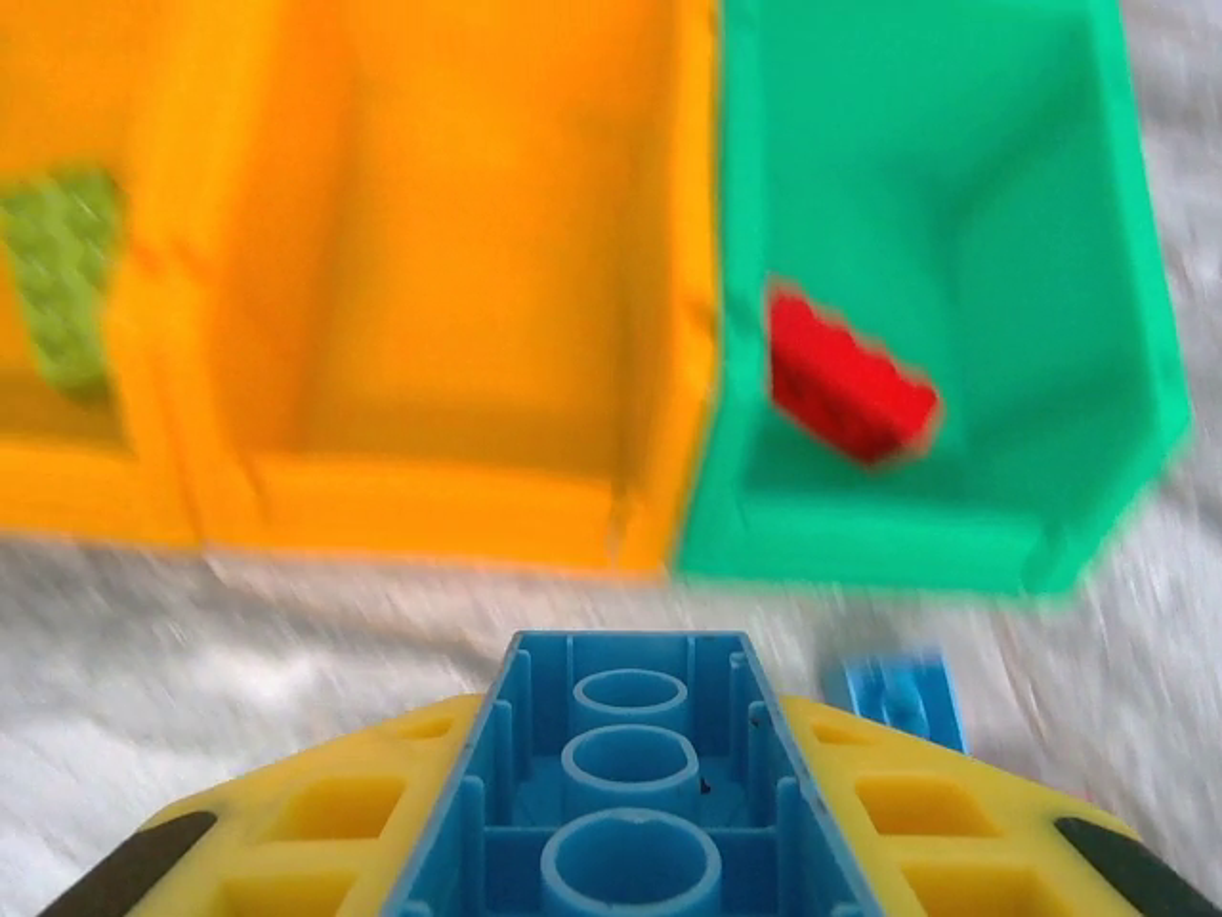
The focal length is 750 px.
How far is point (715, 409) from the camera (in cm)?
17.4
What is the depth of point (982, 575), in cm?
21.3
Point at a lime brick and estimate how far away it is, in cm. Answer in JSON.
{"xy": [58, 277], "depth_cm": 21.1}
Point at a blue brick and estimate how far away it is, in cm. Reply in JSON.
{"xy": [621, 755], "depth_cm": 8.4}
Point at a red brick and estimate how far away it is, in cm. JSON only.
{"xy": [846, 392], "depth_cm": 22.2}
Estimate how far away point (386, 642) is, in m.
0.221
